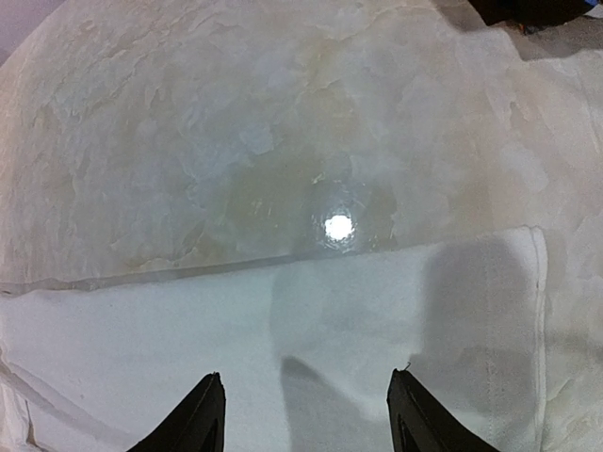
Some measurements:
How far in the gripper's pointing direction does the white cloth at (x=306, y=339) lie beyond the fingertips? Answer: 0.038 metres
